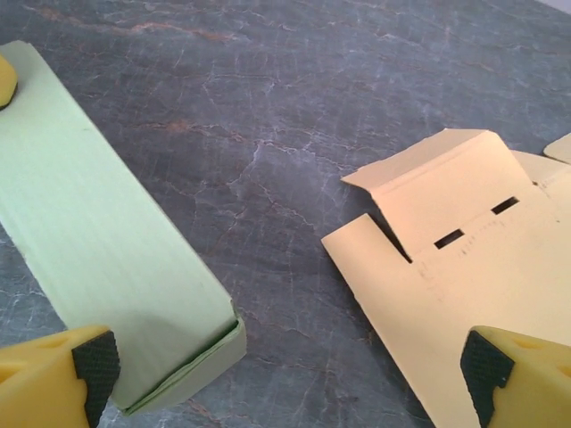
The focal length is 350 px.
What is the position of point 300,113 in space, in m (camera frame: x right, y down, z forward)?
(0.009, -0.076, 0.270)

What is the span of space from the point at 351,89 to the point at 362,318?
182 millimetres

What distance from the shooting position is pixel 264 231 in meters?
0.23

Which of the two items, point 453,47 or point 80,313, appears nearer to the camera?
point 80,313

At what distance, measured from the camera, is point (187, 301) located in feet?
0.36

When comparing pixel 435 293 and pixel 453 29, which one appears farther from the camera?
pixel 453 29

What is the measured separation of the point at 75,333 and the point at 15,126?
88 mm

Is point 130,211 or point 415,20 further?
point 415,20

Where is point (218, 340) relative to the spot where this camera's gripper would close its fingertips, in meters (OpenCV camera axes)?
(-0.022, 0.005, 0.015)

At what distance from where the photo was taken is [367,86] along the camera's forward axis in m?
0.29

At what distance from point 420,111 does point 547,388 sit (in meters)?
0.25

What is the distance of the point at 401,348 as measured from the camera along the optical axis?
7.27 inches

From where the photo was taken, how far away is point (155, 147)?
246 millimetres

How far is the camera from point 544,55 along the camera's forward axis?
32.8 cm

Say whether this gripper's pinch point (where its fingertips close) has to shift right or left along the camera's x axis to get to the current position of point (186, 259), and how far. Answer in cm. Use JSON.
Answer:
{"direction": "left", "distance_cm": 3.4}

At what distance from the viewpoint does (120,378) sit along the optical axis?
0.323 feet

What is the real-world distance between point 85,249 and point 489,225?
209 mm

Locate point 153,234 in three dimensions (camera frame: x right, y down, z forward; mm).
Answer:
(-45, 8, 115)

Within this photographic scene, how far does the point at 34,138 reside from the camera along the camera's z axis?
12.5 cm

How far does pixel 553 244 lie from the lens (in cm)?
20.4

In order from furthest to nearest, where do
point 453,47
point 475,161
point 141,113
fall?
point 453,47 → point 141,113 → point 475,161

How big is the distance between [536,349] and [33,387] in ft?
0.34

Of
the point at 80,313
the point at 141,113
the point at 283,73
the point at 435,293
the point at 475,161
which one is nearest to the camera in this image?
the point at 80,313

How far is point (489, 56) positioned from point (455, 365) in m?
0.28

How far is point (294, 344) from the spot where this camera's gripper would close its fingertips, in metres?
0.11

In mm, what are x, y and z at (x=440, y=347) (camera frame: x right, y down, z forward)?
(80, 72, 182)

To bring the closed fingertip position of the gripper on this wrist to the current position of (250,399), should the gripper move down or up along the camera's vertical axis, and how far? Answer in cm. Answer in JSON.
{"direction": "down", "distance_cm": 6.5}
